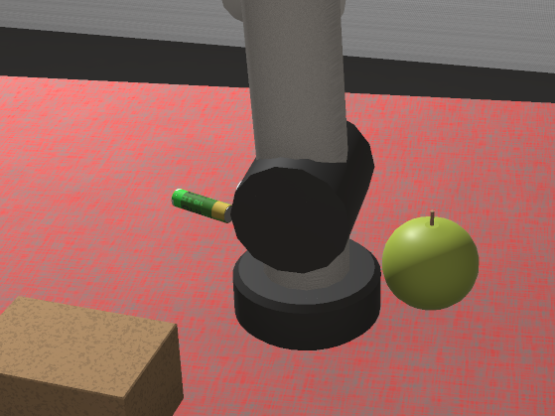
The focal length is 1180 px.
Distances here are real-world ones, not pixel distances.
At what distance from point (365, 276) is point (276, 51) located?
0.548 feet

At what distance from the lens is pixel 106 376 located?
63.5cm

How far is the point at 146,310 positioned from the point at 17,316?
118 mm

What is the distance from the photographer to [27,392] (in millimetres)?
640

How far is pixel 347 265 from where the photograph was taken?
0.752 m

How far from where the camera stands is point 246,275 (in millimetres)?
755

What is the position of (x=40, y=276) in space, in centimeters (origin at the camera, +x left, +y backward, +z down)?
(16.6, -82.7, 4.8)

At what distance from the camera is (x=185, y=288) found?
2.651ft

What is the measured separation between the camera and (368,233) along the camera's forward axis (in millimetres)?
863

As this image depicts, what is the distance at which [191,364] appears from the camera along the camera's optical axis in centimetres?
73.3

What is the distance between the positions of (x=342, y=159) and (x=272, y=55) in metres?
0.083

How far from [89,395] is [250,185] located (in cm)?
15.7

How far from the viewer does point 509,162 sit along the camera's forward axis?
3.129 ft

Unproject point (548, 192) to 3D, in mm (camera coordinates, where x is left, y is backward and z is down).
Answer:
(-208, -909, -12)

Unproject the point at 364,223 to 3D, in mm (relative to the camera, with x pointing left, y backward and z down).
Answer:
(-65, -876, 12)

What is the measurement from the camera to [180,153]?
985 mm
